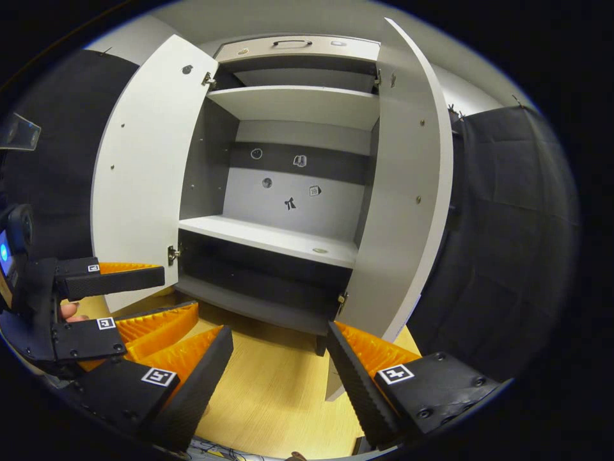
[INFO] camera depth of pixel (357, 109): 0.468 m
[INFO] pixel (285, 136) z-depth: 0.643 m
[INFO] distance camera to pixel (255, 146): 0.658 m
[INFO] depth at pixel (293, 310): 0.520 m
